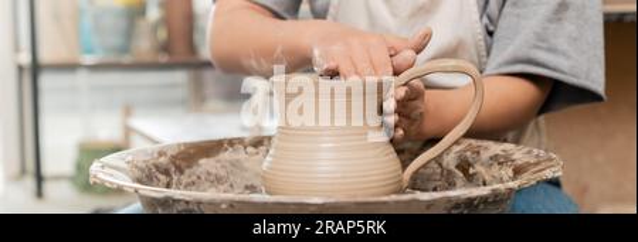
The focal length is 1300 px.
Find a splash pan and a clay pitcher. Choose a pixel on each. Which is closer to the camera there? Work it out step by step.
Splash pan: at (244, 191), depth ≈ 137.1 cm
Clay pitcher: at (348, 142), depth ≈ 121.9 cm
Compare the depths: 121.9 < 137.1
Closer to the camera: clay pitcher
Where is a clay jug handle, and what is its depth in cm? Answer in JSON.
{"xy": [461, 125], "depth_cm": 126.4}
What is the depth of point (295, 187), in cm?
122.5
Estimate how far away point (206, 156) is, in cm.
137.5
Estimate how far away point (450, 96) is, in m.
1.48
